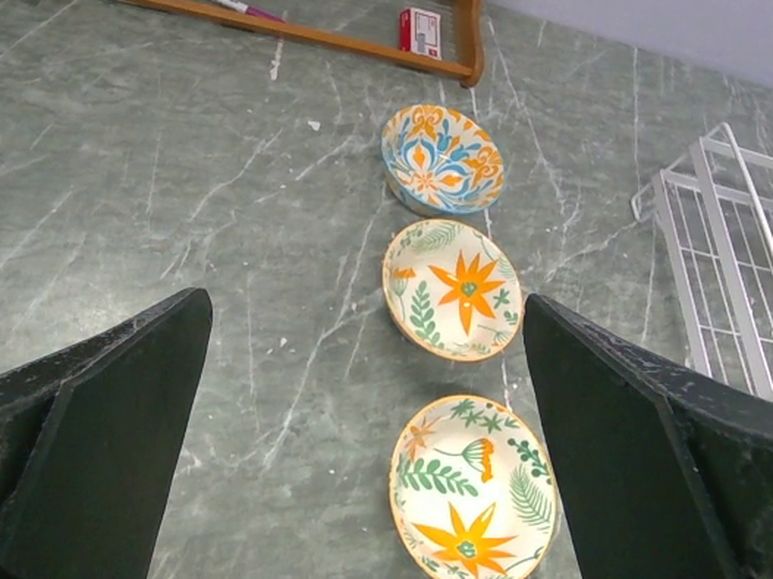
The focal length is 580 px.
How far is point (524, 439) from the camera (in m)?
0.414
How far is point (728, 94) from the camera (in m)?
0.834
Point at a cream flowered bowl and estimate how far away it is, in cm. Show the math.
Position in the image: (451, 282)
Edges: (396, 236), (505, 345)
Apparent size = √((505 − 396)² + (345 − 236)²) = 154 px
Physical size ≈ 12.1 cm
Distance from the camera = focal length × physical size ÷ apparent size = 580 × 12.1 ÷ 154 = 45.6 cm
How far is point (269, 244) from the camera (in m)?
0.484
